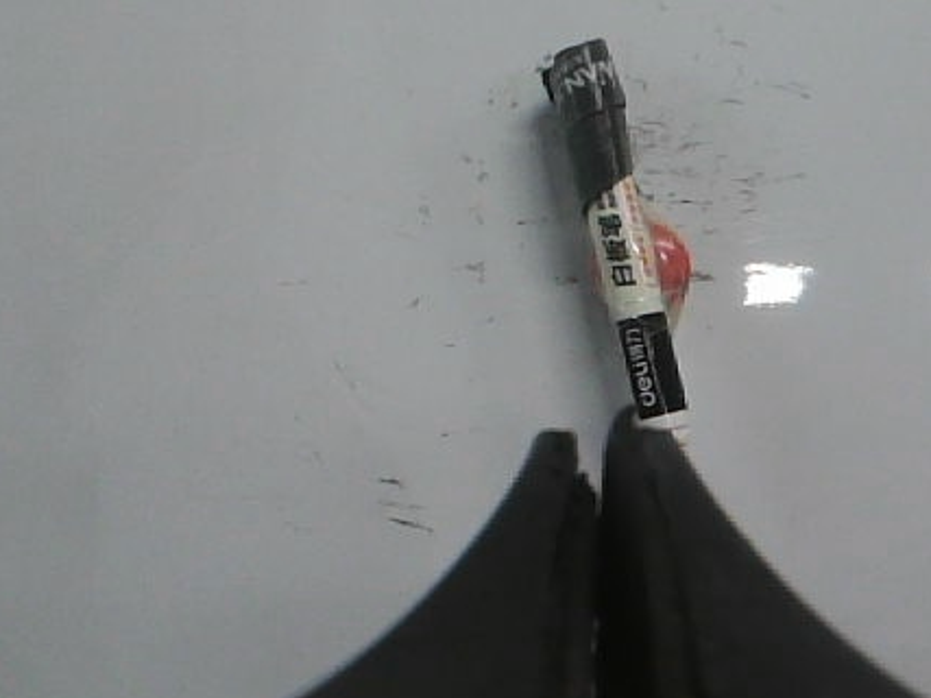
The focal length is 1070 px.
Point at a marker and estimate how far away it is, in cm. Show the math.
Pixel: (581, 77)
Opposite edges: (572, 46), (679, 435)
Size in the image = √((679 - 572)² + (435 - 46)²) = 403 px
Real size ≈ 11.6 cm
Distance from the camera = focal length · real size / size in the image = 1070 · 11.6 / 403 = 30.8 cm
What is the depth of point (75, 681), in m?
0.323
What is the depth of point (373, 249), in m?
0.324
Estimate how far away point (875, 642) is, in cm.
31.1
